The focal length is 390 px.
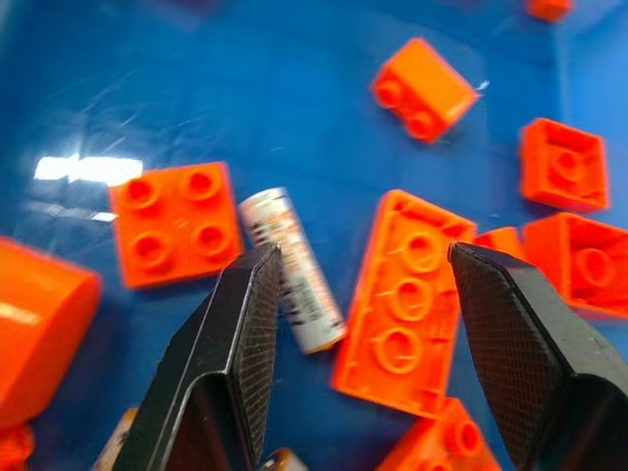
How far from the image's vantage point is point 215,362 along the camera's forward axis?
6.1cm

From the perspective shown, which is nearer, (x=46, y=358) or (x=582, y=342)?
(x=582, y=342)

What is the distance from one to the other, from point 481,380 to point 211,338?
0.197 feet

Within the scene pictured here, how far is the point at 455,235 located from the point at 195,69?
10.6cm

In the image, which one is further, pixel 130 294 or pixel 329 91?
pixel 329 91

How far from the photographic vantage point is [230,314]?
0.070m

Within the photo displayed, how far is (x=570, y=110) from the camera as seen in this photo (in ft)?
0.562

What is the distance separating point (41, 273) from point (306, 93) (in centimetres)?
10.2

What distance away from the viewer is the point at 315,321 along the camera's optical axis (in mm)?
109

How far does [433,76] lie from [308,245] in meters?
0.078

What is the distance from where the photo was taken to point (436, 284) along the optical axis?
121 millimetres

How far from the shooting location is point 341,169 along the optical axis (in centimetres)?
13.6

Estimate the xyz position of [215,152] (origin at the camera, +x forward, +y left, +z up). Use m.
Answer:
(0.128, 0.031, 0.027)

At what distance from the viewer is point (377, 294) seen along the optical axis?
0.116 meters

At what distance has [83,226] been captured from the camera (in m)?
0.111

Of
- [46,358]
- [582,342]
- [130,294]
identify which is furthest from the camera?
[130,294]

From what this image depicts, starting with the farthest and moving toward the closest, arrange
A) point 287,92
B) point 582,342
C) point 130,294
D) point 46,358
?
point 287,92, point 130,294, point 46,358, point 582,342

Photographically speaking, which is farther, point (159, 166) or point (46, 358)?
point (159, 166)

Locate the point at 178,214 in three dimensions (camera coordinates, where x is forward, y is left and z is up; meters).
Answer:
(0.107, 0.036, 0.006)

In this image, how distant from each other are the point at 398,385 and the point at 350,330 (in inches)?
0.82

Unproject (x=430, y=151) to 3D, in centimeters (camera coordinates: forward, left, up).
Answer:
(14.9, -4.7, 3.2)

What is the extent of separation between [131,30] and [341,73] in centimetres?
7.6

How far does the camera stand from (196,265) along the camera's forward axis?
0.105 meters
